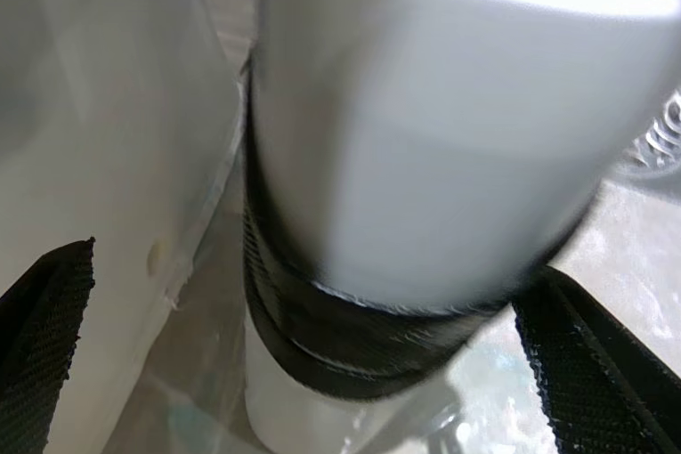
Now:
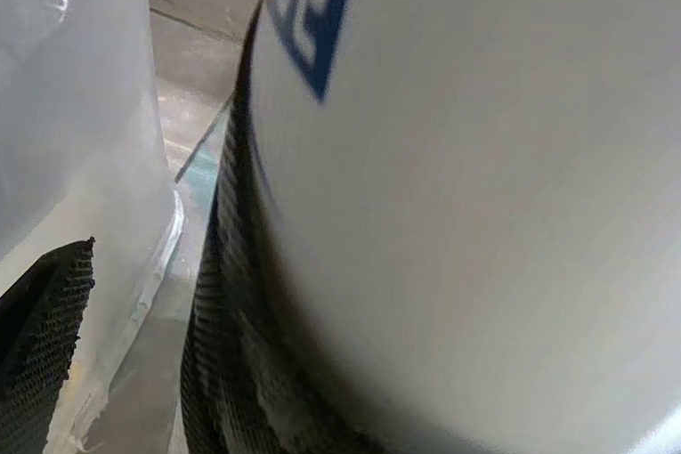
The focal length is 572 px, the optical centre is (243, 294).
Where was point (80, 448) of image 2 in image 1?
[174, 307]
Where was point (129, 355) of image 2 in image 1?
[208, 233]
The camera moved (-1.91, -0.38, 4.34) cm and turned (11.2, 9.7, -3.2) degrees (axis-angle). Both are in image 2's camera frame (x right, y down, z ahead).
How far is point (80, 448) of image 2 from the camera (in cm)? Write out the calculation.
Same point in image 1: (174, 307)
Lens distortion: small
Corrected for the turn = (174, 307) rotated by (-11.2, -9.7, 3.2) degrees = (66, 417)
Shift in y = 417 − 448 = -31 px
Pixels from centre = 417 − 294 = 123 px
Depth = (focal length × move down − pixels from centre × move ahead) ÷ shift = (572 × (-0.38) − 123 × 4.34) ÷ (-31) = (-217.36 − 533.82) ÷ (-31) = -751.18 ÷ (-31) = 24.2 cm
